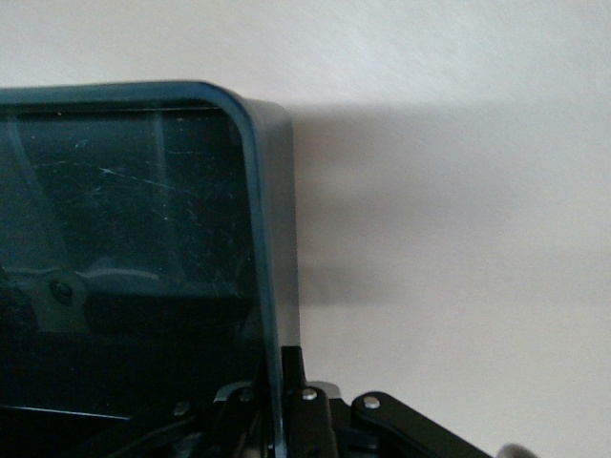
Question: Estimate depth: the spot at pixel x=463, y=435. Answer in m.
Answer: 0.281 metres.

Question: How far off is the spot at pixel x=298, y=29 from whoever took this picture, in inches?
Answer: I'd say 7.8 inches.

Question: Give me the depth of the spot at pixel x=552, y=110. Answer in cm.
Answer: 20.0 centimetres.

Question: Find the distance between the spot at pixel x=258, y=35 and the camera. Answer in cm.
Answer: Its depth is about 20.3 centimetres.

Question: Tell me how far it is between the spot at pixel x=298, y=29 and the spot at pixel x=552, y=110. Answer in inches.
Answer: They're about 5.7 inches apart.

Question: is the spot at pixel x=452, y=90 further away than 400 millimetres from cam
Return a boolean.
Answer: False

